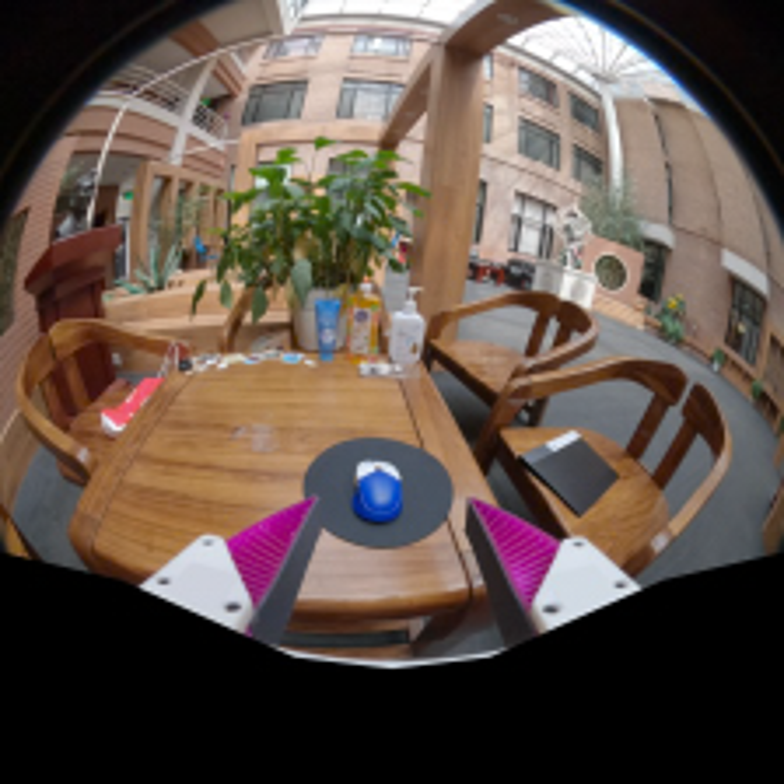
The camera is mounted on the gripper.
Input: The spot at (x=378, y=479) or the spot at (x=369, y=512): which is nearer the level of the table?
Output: the spot at (x=369, y=512)
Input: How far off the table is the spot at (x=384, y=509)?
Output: around 1.0 in
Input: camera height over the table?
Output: around 12.9 in
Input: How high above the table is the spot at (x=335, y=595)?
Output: around 0.0 in
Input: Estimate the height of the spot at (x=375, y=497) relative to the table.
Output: around 1.4 in
